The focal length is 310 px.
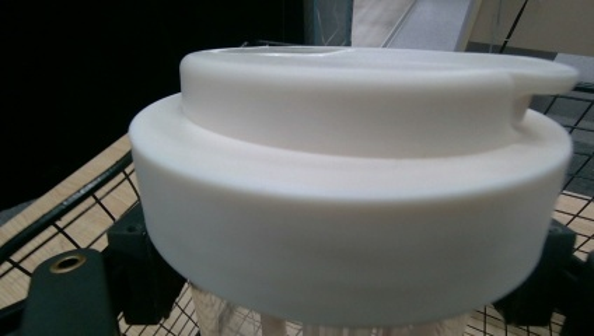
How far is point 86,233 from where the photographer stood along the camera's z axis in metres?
0.29

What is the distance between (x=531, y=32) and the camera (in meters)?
1.12

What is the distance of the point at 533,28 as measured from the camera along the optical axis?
110.8 cm

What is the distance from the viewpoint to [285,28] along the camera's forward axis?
1.18 metres

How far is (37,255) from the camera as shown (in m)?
0.28

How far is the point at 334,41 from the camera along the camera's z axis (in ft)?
5.56

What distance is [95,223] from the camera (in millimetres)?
304

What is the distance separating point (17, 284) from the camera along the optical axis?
25.7cm

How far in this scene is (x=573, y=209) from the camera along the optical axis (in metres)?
0.28
